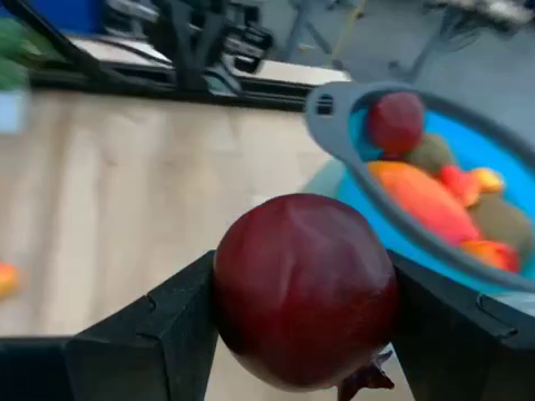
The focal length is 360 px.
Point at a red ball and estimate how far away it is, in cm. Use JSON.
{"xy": [396, 115], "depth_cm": 27.4}
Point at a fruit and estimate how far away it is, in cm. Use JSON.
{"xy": [307, 284], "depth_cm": 7.7}
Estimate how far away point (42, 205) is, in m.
0.407
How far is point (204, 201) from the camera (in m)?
0.476
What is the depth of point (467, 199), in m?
0.266
